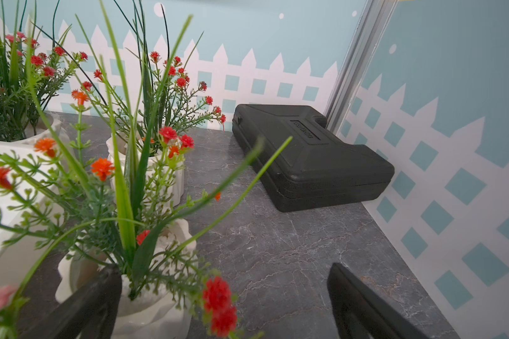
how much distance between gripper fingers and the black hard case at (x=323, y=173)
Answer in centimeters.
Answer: approx. 22.5 centimeters
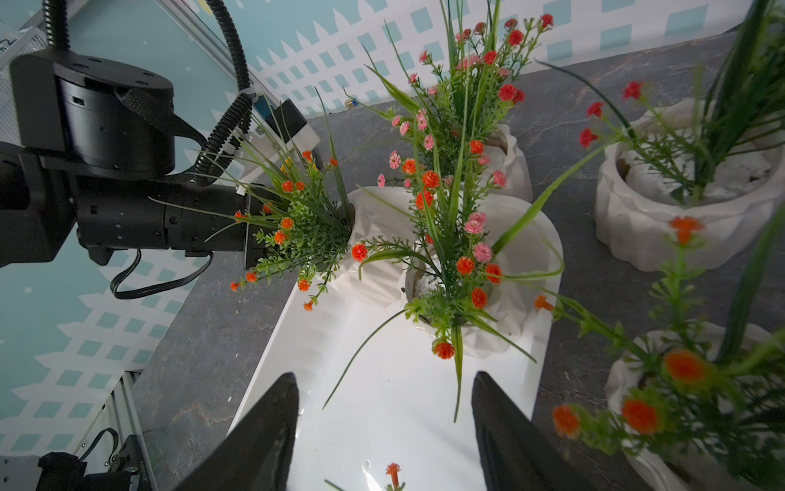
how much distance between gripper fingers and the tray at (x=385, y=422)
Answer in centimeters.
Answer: approx. 21.2 centimeters
